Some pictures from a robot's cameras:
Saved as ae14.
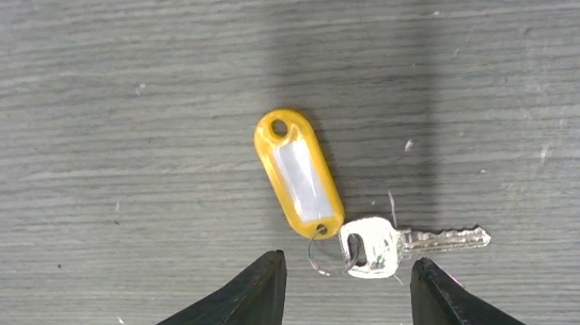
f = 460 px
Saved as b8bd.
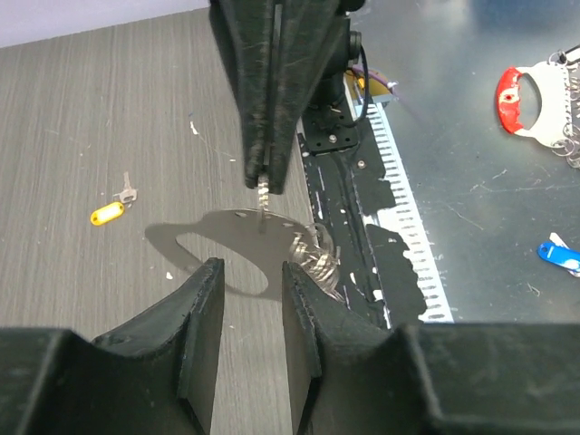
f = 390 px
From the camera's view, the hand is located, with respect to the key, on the right.
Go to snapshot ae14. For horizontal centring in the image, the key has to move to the left.
